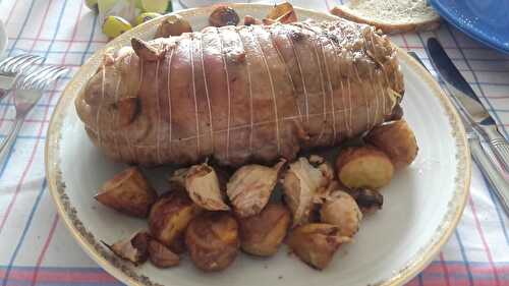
> Let's figure out how wide the crispy potato skin @ (128, 193) is. In cm, please. Roughly is fine.
roughly 3 cm
> Give me the range from the camera to the crispy potato skin @ (128, 193). In cm, please. Roughly is fine.
roughly 53 cm
> I need the width of the roasted garlic clove @ (302, 189). In cm, please. Roughly is fine.
roughly 3 cm
> What's your best estimate of how long the roasted garlic clove @ (302, 189) is in cm? Roughly is fine.
roughly 5 cm
> How long is the plate rim @ (136, 278) at its longest point in cm? Roughly is fine.
roughly 29 cm
> which is deeper the plate rim @ (136, 278) or the green fruit @ (115, 26)
the green fruit
